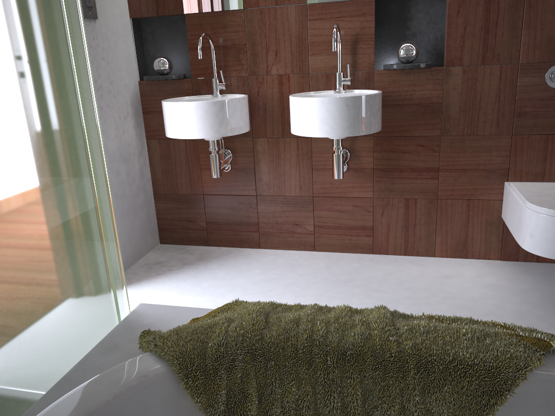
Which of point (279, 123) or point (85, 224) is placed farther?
point (279, 123)

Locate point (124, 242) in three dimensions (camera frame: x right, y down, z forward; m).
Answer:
(-0.80, 0.18, 2.53)

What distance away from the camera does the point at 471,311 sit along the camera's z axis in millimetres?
1973

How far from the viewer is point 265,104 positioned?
8.13 feet

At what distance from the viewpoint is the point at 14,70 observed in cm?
83

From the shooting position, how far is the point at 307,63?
7.76 ft

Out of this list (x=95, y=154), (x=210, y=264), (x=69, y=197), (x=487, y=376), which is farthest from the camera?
(x=210, y=264)

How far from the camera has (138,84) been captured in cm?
262

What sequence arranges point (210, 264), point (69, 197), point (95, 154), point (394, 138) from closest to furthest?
1. point (69, 197)
2. point (95, 154)
3. point (394, 138)
4. point (210, 264)

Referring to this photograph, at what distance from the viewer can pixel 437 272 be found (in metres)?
2.33

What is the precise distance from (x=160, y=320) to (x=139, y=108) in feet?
5.77

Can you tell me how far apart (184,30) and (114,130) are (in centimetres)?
68

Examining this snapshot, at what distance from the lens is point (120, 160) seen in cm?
247

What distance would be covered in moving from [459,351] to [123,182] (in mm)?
2023

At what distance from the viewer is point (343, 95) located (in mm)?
2290

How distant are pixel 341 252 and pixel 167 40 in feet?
4.90

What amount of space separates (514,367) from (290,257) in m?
1.80

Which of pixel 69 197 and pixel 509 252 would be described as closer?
pixel 69 197

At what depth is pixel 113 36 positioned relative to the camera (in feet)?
7.81

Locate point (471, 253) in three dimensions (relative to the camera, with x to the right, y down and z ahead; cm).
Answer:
(99, 23, 245)

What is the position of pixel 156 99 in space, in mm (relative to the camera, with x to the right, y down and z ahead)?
(-660, -589, 2619)

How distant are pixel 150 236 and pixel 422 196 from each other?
5.01 ft

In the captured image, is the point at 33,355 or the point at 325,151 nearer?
the point at 33,355
